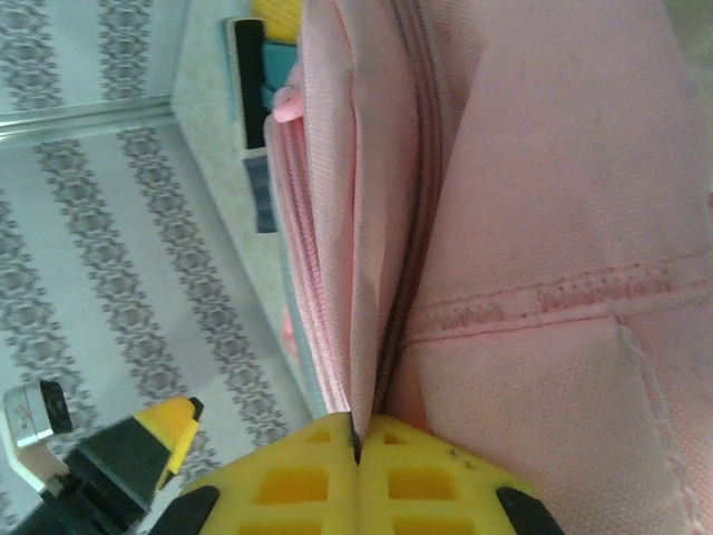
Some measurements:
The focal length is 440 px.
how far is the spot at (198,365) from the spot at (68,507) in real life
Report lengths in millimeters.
510 mm

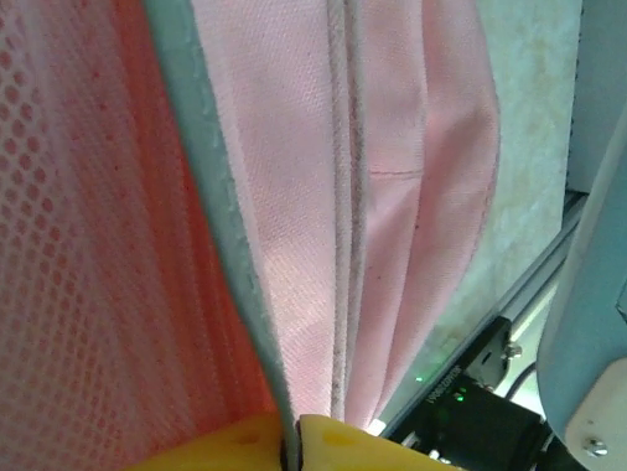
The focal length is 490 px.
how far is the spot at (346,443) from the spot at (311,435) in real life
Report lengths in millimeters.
6 mm

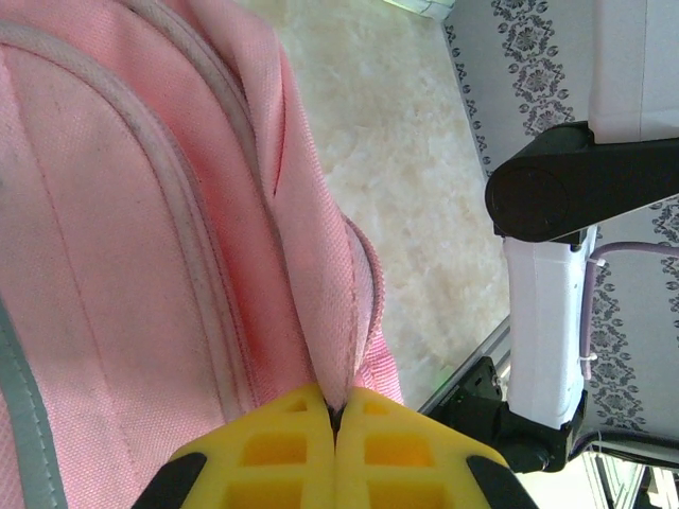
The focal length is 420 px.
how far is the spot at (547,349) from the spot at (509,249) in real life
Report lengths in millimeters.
104 mm

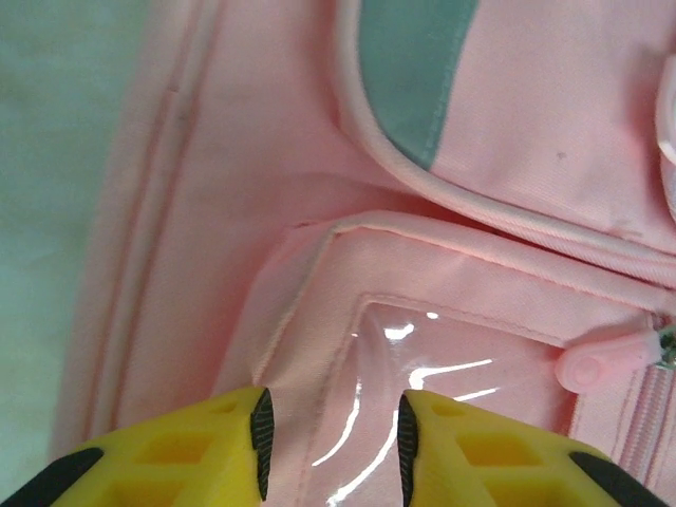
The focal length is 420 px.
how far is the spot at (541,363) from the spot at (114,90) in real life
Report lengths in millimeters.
161 mm

